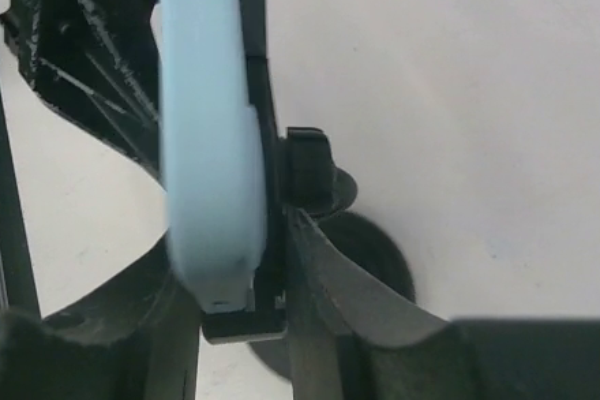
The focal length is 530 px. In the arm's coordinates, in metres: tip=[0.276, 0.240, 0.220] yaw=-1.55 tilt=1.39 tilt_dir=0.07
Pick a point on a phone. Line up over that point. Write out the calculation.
Phone: pixel (210, 97)
Where the gripper would land: (345, 342)
Offset right in the picture: about 0.012 m (as if seen from straight overhead; perspective puts the point's pixel left of the landing spot)
Offset up in the picture: about 0.000 m
Picture right, in the arm's axes = (cos(yaw), sin(yaw)) = (cos(-1.55), sin(-1.55)) = (0.021, -1.000)
Picture up, in the arm's axes = (-sin(yaw), cos(yaw)) = (1.000, 0.021)
Move = offset right * picture right + offset up * picture up = 0.012 * (0.021, -1.000) + 0.000 * (1.000, 0.021) = (0.000, -0.012) m
Goal = tip + move = (0.276, 0.240) + (0.000, -0.012) = (0.276, 0.228) m
Distance to move = sqrt(0.000^2 + (-0.012)^2) = 0.012 m
Lined up before moving (within 0.02 m)? 0.012 < 0.02, so yes
